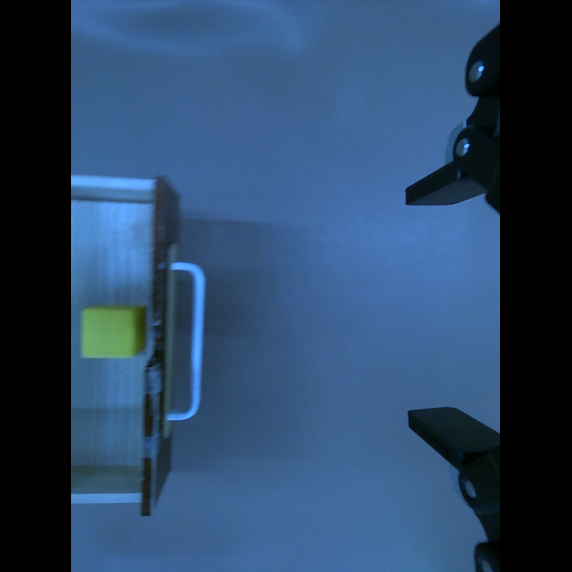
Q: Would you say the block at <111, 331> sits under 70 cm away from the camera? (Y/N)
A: Y
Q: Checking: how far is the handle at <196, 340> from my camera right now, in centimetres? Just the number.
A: 35.6
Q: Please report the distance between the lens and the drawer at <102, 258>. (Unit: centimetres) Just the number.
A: 38.2
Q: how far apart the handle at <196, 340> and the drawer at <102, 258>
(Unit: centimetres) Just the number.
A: 14.5
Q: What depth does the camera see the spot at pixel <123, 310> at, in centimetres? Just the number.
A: 33.7
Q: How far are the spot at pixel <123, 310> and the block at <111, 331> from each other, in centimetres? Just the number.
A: 2.3
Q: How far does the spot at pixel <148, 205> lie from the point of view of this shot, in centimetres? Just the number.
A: 38.5
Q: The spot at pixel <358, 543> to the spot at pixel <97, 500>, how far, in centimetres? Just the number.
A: 38.7
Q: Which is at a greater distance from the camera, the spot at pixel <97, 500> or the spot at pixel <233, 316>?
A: spot at pixel <233, 316>
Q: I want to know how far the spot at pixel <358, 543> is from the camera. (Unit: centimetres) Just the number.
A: 51.9
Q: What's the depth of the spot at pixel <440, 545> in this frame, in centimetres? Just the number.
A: 52.3
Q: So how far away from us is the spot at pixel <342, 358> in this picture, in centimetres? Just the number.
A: 51.2
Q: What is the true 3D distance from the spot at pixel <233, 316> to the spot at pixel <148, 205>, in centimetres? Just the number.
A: 19.7
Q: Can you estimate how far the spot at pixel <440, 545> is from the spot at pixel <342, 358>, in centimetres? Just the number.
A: 32.6
